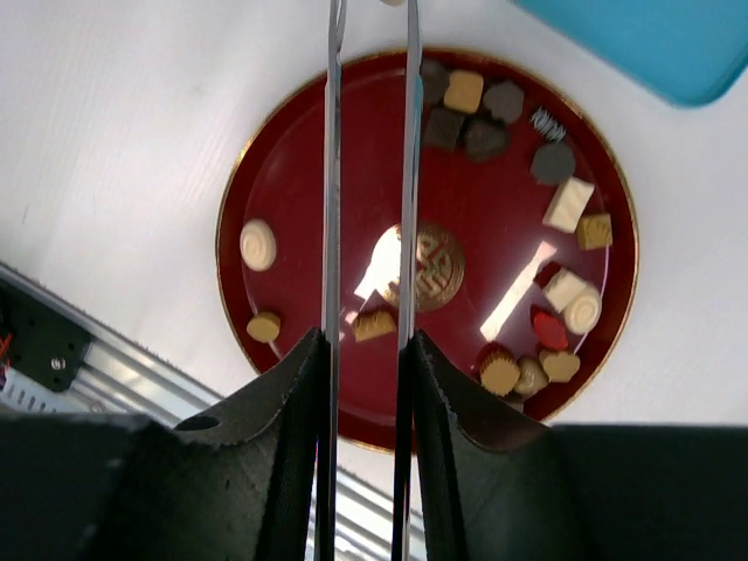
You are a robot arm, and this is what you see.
Relative to the gold emblem, does the gripper go away from or toward it when sliding slightly right in the camera's view?
Answer: toward
Coming at the gold emblem from the side nearest the gripper: is that from the left or right in the image?
Answer: left
